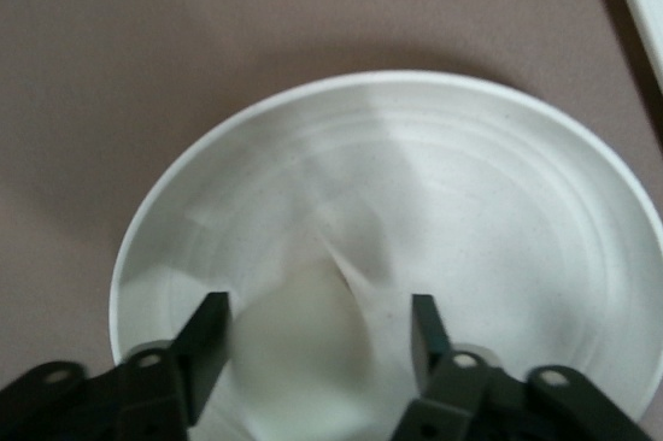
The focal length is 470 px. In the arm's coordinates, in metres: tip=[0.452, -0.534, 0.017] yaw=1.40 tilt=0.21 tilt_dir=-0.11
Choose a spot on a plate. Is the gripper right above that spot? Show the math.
Plate: pixel (447, 187)
Spot straight below the gripper: (320, 315)
Error right in the picture ≈ 0.045 m
Error up in the picture ≈ 0.049 m
Picture right, in the arm's axes = (cos(yaw), sin(yaw)) = (cos(1.40), sin(1.40)) = (0.170, 0.985)
Picture up, in the arm's axes = (-sin(yaw), cos(yaw)) = (-0.985, 0.170)
Move = error right × picture right + error up × picture up = 0.045 × (0.170, 0.985) + 0.049 × (-0.985, 0.170) = (-0.041, 0.053) m
New position = tip + move = (0.452, -0.534) + (-0.041, 0.053) = (0.411, -0.481) m
Length of the move = √((-0.041)² + 0.053²) = 0.067 m
Lined up (within 0.02 m)? 0.067 ≥ 0.02, so no
